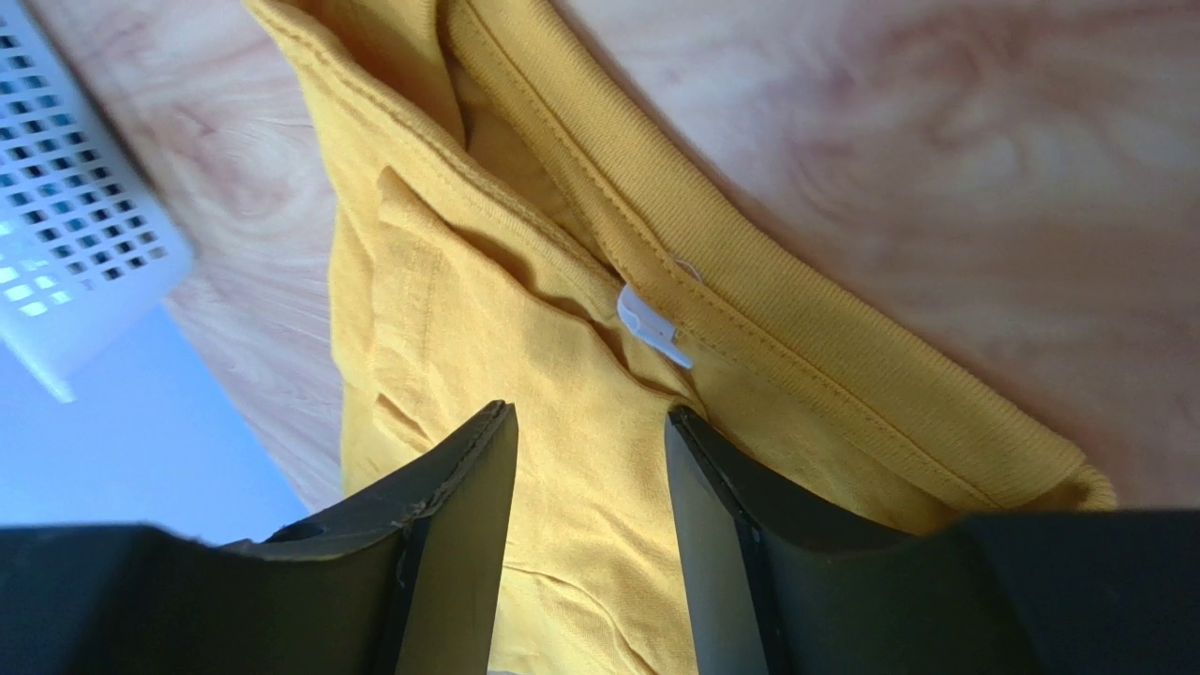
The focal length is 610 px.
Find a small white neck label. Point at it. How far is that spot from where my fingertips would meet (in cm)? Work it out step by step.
Where the fingertips would meet: at (590, 405), depth ≈ 14.9 cm
Small white neck label: at (652, 324), depth ≈ 12.3 cm
Ahead = object depth − fingertip depth = 12.3 − 14.9 = -2.6 cm
Right of the fingertips ≈ 1.3 cm
Down from the fingertips ≈ -1.9 cm
Total distance = √(ahead² + right² + down²) = √((-2.6)² + 1.3² + (-1.9)²) = 3.5 cm
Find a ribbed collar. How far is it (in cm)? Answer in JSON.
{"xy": [789, 324], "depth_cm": 10.9}
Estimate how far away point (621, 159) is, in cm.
11.5
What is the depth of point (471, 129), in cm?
13.8
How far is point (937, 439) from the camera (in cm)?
10.1
